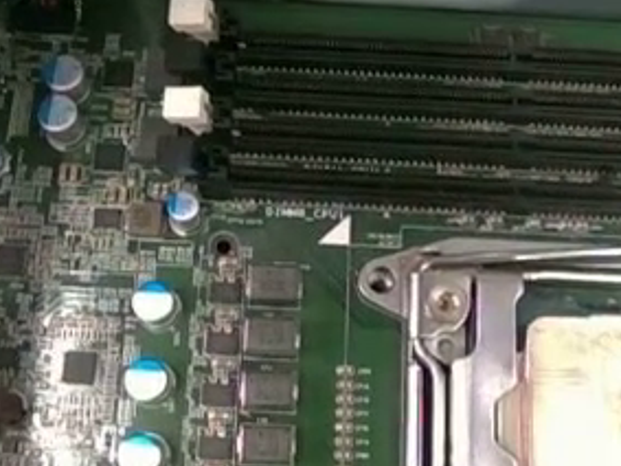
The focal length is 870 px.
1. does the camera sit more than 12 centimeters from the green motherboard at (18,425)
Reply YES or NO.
YES
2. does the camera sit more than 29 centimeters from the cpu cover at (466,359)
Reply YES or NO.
NO
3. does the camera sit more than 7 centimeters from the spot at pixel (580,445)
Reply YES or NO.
YES
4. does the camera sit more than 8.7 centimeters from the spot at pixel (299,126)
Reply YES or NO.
YES
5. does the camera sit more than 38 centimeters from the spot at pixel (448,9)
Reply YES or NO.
NO
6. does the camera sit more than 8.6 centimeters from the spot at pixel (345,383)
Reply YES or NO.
YES
